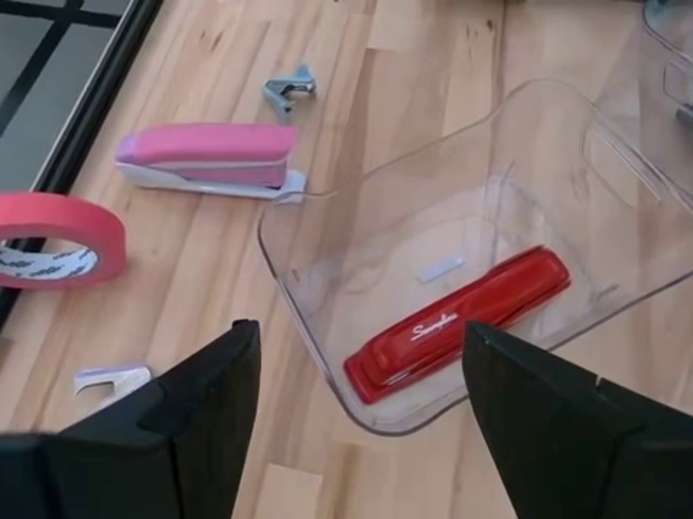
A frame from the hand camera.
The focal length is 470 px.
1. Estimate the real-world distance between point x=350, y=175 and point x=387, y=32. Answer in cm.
18.9
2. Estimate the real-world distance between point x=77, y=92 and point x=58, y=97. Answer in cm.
6.8
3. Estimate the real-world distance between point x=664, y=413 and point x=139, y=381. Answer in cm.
36.5
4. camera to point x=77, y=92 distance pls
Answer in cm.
157.0
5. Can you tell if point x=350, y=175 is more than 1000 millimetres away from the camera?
Nope
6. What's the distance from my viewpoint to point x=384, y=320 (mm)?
387
